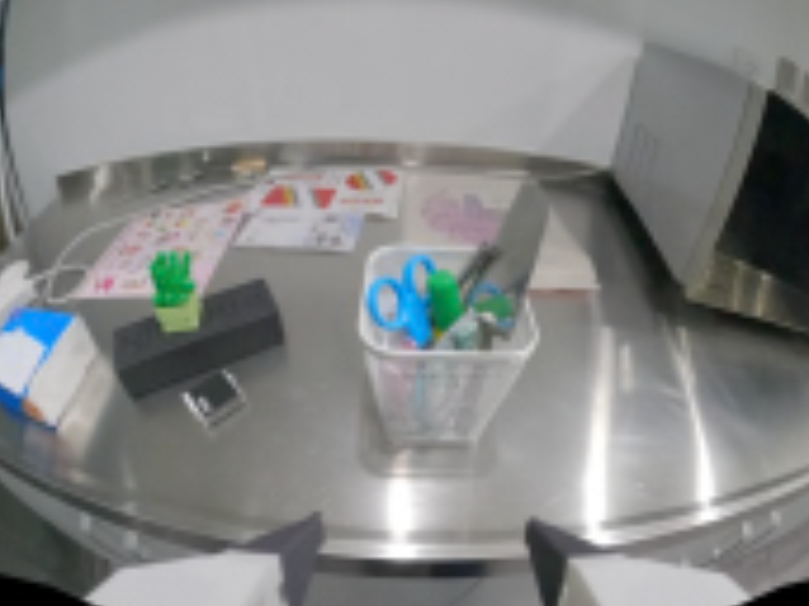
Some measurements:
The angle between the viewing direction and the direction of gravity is 49°.
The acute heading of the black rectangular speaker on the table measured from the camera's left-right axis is 31°.
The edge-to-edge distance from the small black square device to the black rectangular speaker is 17 mm.
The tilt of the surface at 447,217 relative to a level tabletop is 0°.
